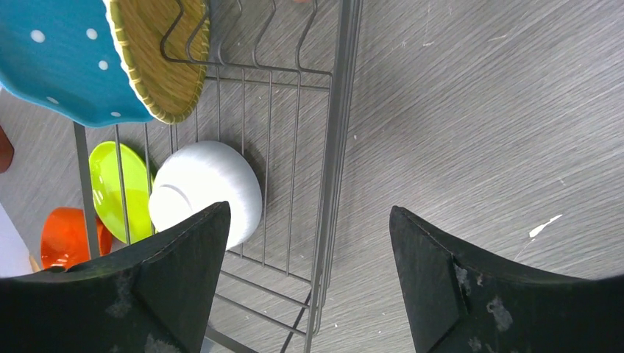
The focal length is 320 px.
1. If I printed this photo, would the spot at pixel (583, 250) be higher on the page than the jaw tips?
No.
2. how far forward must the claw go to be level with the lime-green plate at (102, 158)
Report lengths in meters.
0.222 meters.
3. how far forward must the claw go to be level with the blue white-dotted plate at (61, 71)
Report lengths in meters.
0.124 meters.
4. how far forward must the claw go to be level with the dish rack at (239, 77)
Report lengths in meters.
0.208 meters.
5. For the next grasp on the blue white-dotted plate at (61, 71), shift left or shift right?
Left.
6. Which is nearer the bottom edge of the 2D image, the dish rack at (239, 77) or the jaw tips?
The jaw tips.
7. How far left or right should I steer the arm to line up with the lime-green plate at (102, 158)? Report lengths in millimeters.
297 millimeters to the left.
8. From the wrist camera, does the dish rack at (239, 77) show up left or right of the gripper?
Left.
